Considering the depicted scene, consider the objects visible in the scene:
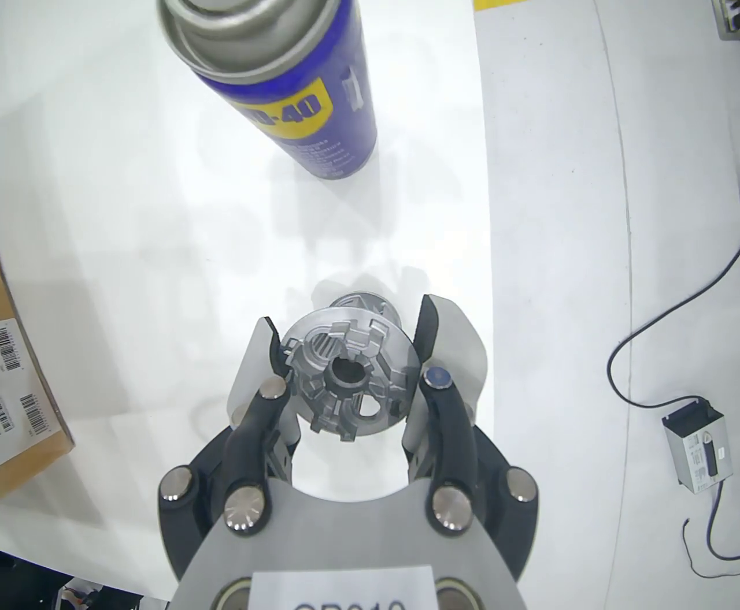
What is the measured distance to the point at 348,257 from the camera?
153mm

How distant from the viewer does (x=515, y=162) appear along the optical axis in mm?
571

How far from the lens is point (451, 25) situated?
11.8 centimetres

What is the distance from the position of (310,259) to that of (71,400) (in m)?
0.23

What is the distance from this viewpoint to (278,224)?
15.3 centimetres

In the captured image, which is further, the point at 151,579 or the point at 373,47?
the point at 151,579

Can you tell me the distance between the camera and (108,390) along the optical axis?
0.20 metres

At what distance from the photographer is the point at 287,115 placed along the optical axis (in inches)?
2.71

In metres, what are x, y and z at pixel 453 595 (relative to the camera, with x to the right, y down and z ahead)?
(0.016, 0.052, 0.048)

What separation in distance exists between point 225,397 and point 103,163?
0.17 metres

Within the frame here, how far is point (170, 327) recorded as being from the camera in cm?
18.0

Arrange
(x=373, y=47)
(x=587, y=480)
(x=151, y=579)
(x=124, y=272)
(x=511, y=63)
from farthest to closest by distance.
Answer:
1. (x=587, y=480)
2. (x=511, y=63)
3. (x=151, y=579)
4. (x=124, y=272)
5. (x=373, y=47)

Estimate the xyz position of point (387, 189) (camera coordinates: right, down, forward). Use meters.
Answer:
(0.011, -0.058, 0.141)

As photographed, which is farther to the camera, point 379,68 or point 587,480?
point 587,480

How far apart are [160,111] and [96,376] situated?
19.1cm

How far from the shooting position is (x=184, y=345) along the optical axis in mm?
182

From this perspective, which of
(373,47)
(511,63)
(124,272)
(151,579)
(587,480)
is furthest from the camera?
(587,480)

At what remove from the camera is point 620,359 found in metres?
0.64

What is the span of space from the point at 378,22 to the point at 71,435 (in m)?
0.37

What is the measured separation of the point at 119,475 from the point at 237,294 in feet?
0.68

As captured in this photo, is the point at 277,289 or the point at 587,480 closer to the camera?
the point at 277,289

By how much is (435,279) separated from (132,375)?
218 millimetres

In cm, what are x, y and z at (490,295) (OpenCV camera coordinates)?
(6.7, -0.4, 14.8)
